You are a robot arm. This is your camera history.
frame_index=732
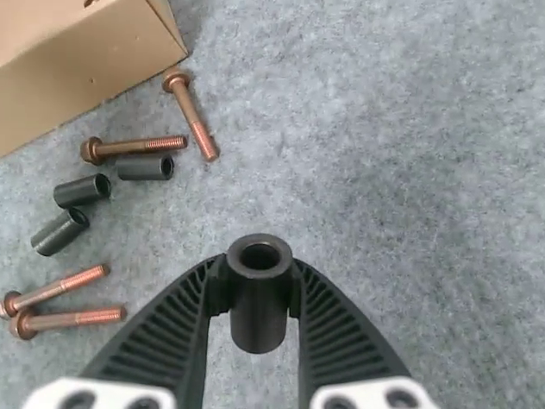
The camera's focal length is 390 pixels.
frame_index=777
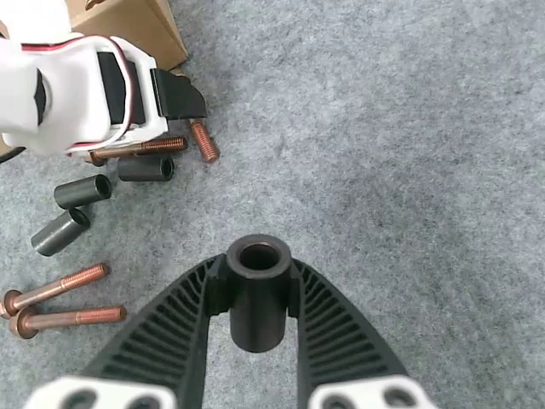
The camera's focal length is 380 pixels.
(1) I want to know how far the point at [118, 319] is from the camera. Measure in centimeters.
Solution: Approximately 23.9 cm.
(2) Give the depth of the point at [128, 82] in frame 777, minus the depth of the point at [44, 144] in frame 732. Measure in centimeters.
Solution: -13.0 cm.
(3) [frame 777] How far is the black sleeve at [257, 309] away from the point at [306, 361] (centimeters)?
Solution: Approximately 3.5 cm.
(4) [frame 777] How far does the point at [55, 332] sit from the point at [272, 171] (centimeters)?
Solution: Approximately 17.8 cm.
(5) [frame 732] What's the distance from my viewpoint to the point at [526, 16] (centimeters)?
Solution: Approximately 23.6 cm.
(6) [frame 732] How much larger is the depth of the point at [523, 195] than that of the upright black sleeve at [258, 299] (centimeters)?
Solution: Approximately 9.3 cm.
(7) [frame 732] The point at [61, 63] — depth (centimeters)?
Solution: Approximately 25.9 cm.
